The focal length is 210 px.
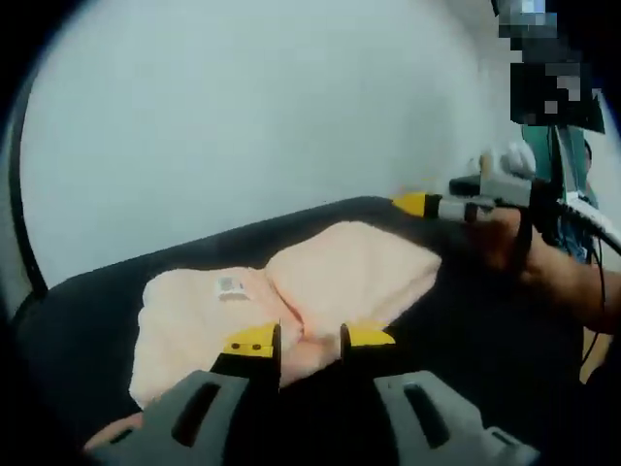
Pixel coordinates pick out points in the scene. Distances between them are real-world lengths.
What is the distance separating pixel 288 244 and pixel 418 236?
244 mm

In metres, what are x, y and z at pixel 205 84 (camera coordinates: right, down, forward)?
(-0.276, -0.370, 0.356)

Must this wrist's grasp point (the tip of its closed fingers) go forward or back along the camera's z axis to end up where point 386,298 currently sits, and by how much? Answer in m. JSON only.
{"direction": "forward", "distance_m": 0.061}

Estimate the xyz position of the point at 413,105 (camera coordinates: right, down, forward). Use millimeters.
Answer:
(406, -533, 662)

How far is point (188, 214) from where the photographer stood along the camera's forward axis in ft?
1.462

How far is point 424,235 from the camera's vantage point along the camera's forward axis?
0.349m

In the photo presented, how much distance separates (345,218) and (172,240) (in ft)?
1.475

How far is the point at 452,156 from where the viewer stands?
2.888 ft

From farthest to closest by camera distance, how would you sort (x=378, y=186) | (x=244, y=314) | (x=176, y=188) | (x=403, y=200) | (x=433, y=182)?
(x=433, y=182) > (x=378, y=186) > (x=176, y=188) > (x=403, y=200) > (x=244, y=314)

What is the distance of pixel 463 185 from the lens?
0.891m

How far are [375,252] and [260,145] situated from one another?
407mm

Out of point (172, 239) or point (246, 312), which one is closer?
point (246, 312)

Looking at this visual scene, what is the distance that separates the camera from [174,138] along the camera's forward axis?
369 mm

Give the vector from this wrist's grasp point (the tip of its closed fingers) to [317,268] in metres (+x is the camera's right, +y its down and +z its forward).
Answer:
(0.004, -0.010, 0.112)

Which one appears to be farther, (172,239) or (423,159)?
(423,159)

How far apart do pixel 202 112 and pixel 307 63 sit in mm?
329

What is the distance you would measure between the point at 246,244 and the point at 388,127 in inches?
24.58

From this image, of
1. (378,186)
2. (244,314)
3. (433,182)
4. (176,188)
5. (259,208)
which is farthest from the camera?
(433,182)

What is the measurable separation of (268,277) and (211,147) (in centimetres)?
37.5

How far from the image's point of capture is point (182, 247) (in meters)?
0.418

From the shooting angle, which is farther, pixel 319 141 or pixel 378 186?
pixel 378 186

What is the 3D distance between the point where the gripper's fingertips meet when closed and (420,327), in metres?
0.117

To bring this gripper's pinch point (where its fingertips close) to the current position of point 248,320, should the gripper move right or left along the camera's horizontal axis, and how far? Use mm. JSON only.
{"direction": "left", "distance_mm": 63}

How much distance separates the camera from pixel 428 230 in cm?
36.9

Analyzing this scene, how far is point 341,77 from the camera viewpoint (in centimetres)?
50.9

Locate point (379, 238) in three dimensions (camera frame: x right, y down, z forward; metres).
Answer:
(0.087, 0.006, 0.273)

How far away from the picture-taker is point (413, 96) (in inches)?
25.54
